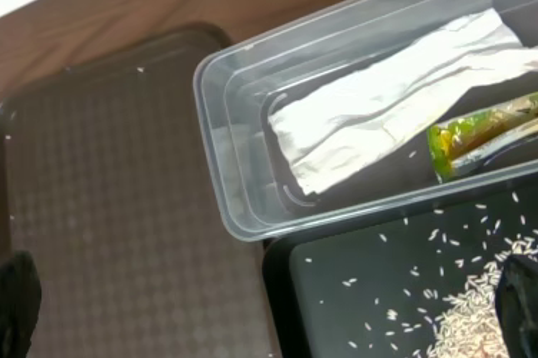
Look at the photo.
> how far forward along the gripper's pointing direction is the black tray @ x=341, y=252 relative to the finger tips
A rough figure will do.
23 cm
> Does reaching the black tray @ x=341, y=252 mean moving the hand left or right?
right
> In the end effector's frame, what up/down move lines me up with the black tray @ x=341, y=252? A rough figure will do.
18 cm down
